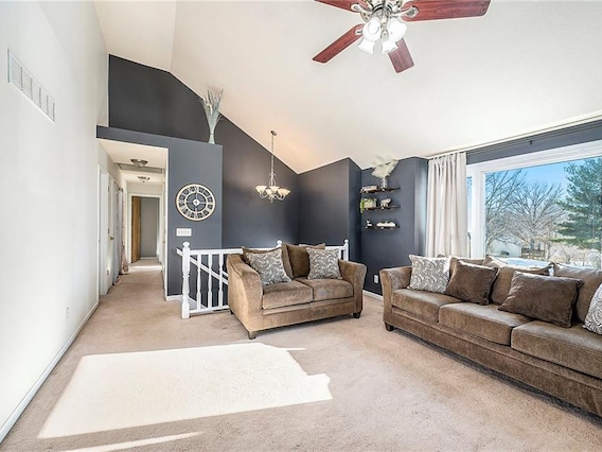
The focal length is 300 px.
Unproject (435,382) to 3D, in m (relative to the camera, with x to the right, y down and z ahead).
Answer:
(1.06, 1.23, 2.29)

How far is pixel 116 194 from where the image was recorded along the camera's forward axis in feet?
21.1

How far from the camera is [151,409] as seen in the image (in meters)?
2.02

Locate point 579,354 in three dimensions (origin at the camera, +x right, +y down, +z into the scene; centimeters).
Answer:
(182, 84, 184)

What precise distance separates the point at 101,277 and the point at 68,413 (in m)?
3.51

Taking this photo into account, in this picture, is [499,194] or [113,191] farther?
[113,191]

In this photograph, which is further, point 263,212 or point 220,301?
point 263,212

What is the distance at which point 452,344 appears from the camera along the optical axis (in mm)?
2674

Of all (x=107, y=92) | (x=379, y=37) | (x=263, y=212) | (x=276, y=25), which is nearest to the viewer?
(x=379, y=37)

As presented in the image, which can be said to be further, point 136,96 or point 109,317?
point 136,96

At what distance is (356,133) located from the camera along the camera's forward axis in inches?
185

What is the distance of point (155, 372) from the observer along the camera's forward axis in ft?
8.23

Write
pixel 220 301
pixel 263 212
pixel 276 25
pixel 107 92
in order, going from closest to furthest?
pixel 276 25, pixel 220 301, pixel 107 92, pixel 263 212

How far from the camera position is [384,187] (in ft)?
16.1

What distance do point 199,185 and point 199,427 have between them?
155 inches

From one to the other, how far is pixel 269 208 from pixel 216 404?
5.31 metres

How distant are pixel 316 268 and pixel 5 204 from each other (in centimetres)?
303

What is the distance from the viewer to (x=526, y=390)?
2.15 meters

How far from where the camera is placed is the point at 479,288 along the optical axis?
287 centimetres

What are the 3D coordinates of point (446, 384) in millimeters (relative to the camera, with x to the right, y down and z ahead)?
(1142, 1236, 2257)

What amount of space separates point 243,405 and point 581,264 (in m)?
3.57

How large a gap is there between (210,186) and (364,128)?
274 centimetres

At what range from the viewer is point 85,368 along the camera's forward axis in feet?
8.47
